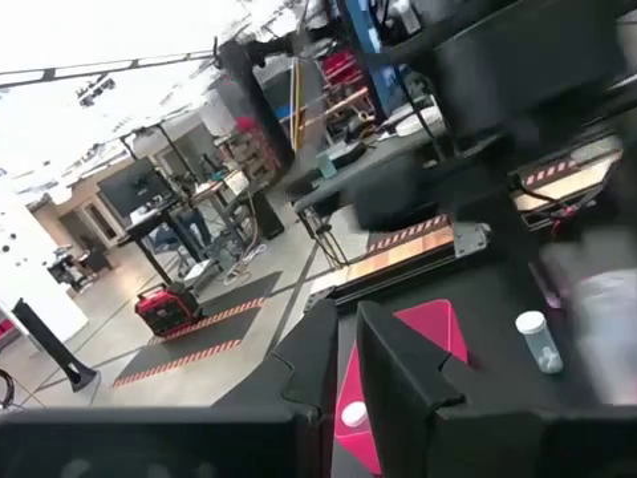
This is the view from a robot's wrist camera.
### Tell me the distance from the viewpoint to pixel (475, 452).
0.05 m

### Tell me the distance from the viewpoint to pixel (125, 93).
5.02 m

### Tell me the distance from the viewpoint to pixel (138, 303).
3.83 m

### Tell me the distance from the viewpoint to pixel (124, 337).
4.42 m

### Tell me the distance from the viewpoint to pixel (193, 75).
5.19 m

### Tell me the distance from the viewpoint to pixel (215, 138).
5.13 m

